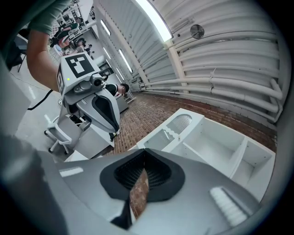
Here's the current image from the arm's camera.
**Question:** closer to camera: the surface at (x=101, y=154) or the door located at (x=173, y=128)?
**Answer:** The door located at (x=173, y=128)

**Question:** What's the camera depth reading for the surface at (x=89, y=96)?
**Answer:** 124 mm

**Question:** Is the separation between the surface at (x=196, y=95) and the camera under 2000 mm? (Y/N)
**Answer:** Y

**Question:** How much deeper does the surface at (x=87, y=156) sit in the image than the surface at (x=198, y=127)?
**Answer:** 584 mm

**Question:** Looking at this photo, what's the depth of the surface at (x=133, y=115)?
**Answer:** 2119 mm

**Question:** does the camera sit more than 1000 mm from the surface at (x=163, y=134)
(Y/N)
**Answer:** N

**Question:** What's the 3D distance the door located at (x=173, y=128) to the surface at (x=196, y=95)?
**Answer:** 952 mm

